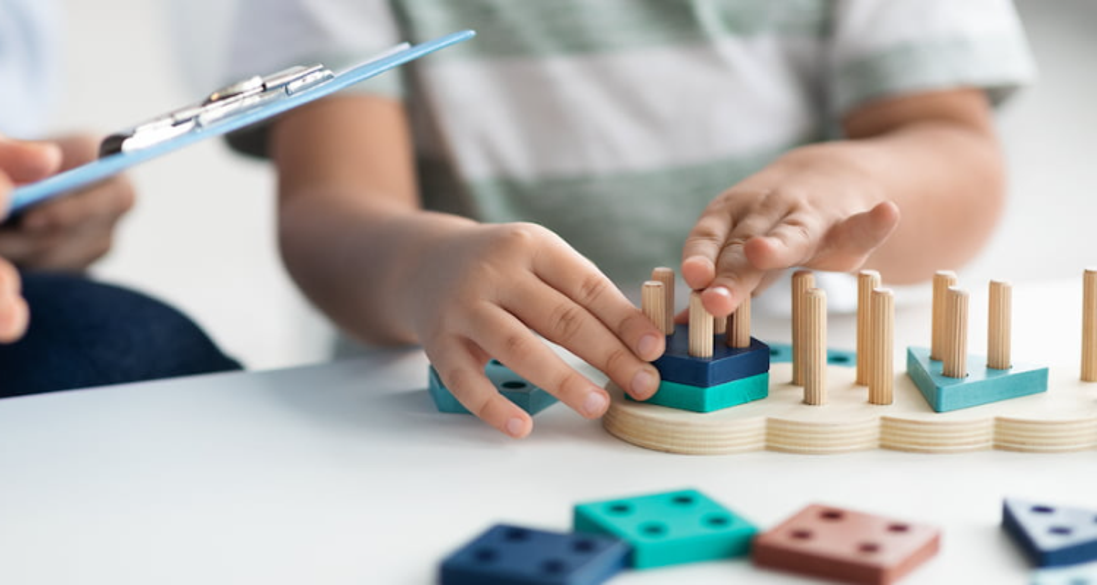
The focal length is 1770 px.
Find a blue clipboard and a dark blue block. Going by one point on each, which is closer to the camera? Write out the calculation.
Blue clipboard: at (225, 119), depth ~ 74.7 cm
Dark blue block: at (713, 364), depth ~ 85.6 cm
Compare the depths: 74.7 < 85.6
Closer to the camera: blue clipboard
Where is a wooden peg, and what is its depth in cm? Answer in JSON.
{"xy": [865, 322], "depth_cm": 90.3}
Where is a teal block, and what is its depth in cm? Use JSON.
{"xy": [669, 527], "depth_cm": 72.8}
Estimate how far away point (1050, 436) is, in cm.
83.8
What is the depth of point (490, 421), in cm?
87.2
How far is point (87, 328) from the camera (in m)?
1.104
